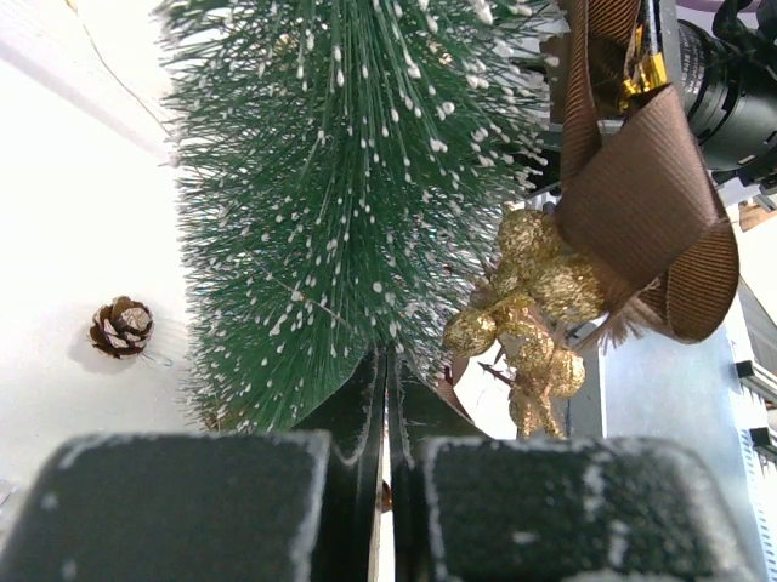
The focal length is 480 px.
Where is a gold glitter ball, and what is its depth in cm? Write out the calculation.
Pixel: (567, 290)
Edges: (545, 265), (596, 316)
Size in the image = sqrt((596 - 545)^2 + (316 - 265)^2) = 72 px
Real size ≈ 2.5 cm
Distance from the camera = focal length * real size / size in the image = 480 * 2.5 / 72 = 16.7 cm
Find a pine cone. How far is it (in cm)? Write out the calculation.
Pixel: (123, 327)
Edges: (110, 355), (132, 301)
Size in the image = sqrt((132 - 110)^2 + (355 - 301)^2) = 58 px
Real size ≈ 3.8 cm
Distance from the camera = focal length * real size / size in the image = 480 * 3.8 / 58 = 31.4 cm
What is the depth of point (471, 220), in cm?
16.8
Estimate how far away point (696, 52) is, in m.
0.20
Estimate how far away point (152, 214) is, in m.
0.37
